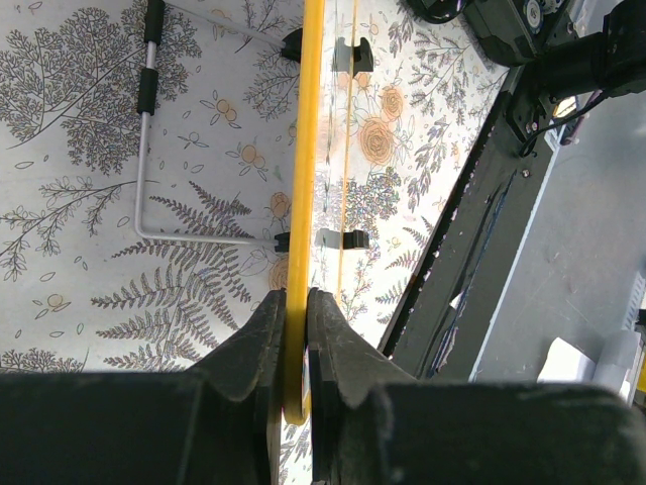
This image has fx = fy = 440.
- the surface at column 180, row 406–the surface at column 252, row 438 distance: 4 centimetres
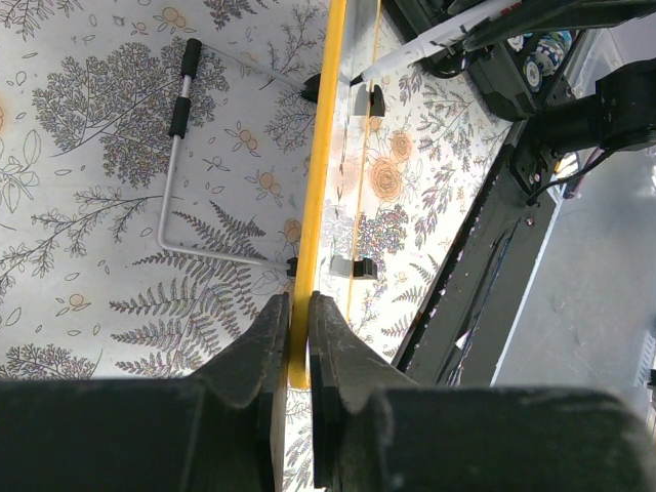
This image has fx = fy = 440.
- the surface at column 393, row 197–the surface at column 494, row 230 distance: 16 centimetres
